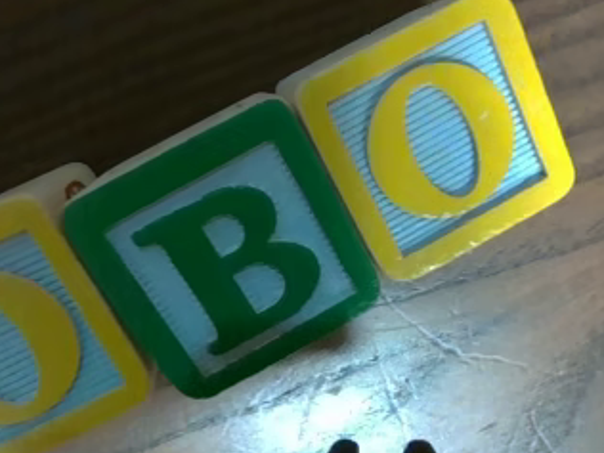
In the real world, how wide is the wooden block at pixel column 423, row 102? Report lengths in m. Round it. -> 0.03 m.
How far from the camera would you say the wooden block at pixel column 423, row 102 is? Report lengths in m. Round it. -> 0.08 m.
